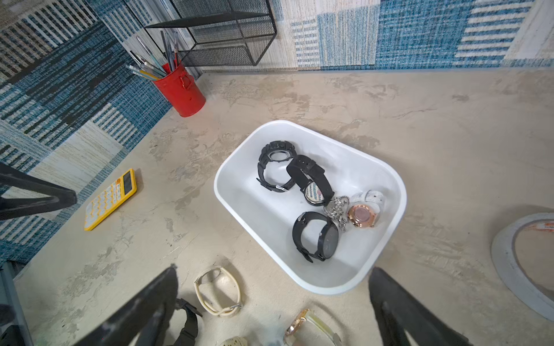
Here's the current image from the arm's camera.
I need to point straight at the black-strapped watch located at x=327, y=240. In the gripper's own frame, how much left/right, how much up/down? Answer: 66 mm right, 93 mm down
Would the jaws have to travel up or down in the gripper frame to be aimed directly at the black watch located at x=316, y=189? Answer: down
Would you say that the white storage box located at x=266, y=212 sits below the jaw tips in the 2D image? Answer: nope
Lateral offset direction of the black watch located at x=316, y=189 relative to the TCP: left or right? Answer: right
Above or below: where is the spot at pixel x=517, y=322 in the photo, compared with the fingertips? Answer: below
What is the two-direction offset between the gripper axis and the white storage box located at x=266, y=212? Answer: 15 mm left, 115 mm down
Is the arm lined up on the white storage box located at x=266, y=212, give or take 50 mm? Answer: nope
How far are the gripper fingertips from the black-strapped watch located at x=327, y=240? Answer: approximately 166 mm
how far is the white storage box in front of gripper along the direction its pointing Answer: approximately 202 mm
